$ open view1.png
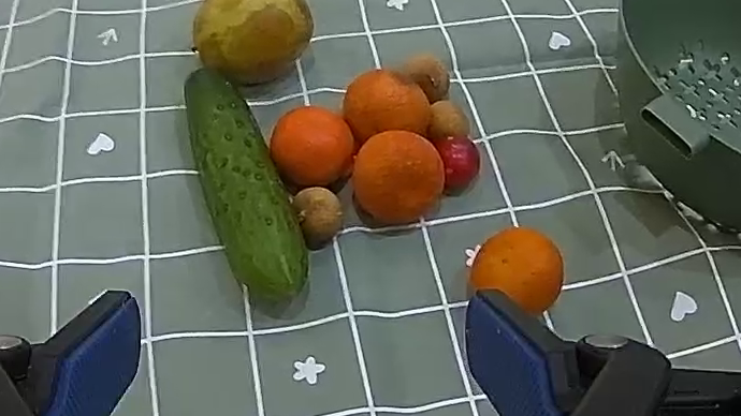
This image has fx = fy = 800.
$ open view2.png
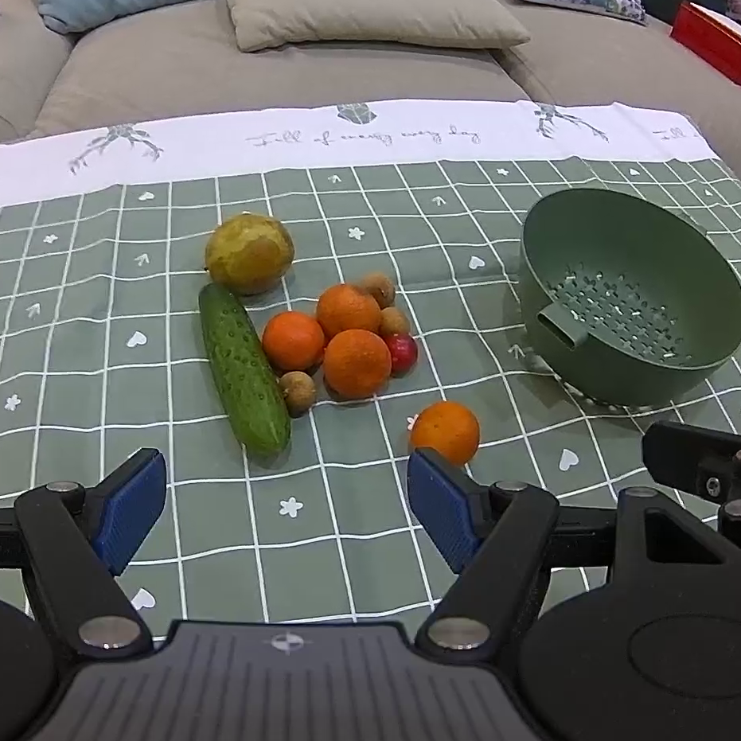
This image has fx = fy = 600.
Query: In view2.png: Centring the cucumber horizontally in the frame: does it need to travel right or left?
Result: Right.
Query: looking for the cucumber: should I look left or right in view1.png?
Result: Left.
